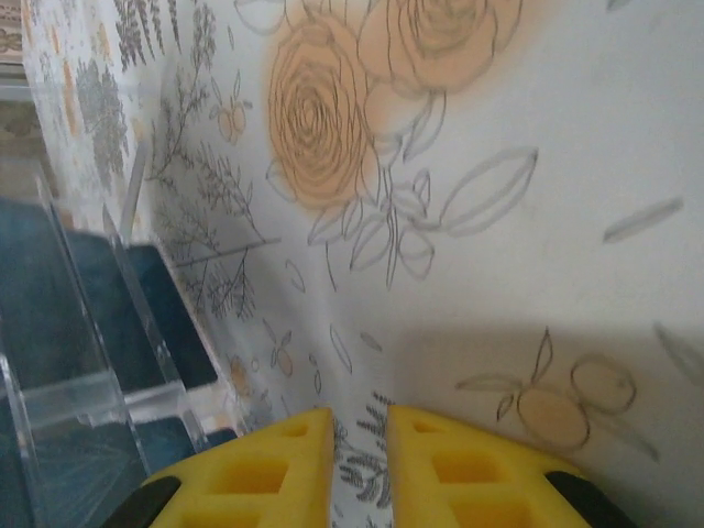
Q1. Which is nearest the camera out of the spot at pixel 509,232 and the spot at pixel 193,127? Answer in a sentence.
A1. That's the spot at pixel 509,232.

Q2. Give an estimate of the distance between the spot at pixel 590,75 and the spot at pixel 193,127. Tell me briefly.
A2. About 0.138 metres.

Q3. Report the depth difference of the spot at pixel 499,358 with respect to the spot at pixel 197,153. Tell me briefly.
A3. Just about -0.085 metres.

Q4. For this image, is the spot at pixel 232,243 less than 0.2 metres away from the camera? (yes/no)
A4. Yes

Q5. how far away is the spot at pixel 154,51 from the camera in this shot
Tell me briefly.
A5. Close to 0.170 metres.

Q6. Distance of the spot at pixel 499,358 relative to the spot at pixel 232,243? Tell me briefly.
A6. Around 0.106 metres, point to point.

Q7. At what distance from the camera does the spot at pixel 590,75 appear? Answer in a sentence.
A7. It's about 0.052 metres away.

